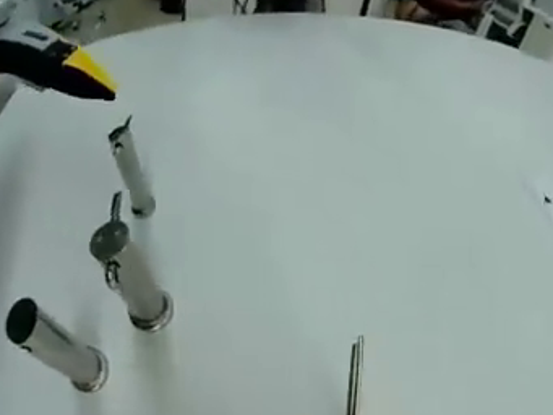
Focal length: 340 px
[request] Which lies at a shorter distance from the camera: the point at (532, 182) or the point at (495, 33)?
(A) the point at (532, 182)
(B) the point at (495, 33)
[reply] A
[request] Does the camera see the point at (91, 261) at a greater distance than the point at (177, 44)?
(A) No
(B) Yes
[reply] A
[request] Tell me the distance between the point at (41, 292) and the point at (90, 278).
(A) 94 millimeters
(B) 61 millimeters
(C) 144 millimeters
(D) 40 millimeters
[reply] D
[request] Range to the point at (386, 299)?
(A) 86 millimeters
(B) 186 millimeters
[reply] B
[request] What distance is the point at (41, 292) from the camera at?
(A) 124 millimeters
(B) 182 millimeters
[reply] B
[request] How far away from the viewer does the point at (90, 278) sit?
(A) 191 millimeters
(B) 97 millimeters
(C) 49 millimeters
[reply] A
[request] So how far is the point at (532, 182) from the point at (495, 33)?
(A) 535 millimeters
(B) 3551 millimeters
(C) 1890 millimeters
(D) 1006 millimeters
[reply] B
